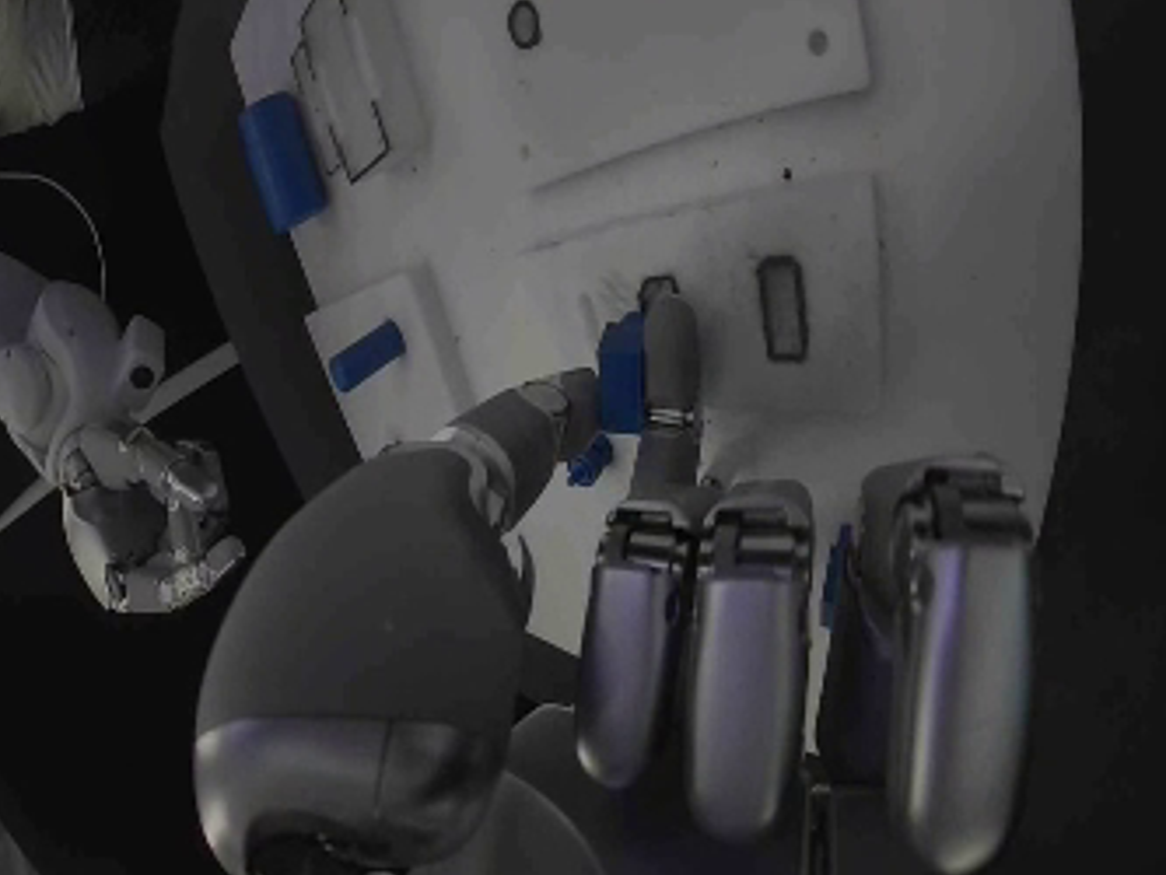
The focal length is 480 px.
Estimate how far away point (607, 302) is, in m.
0.15
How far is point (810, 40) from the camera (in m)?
0.08
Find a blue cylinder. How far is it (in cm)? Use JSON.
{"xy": [274, 141], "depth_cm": 21.1}
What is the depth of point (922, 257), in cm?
9.3
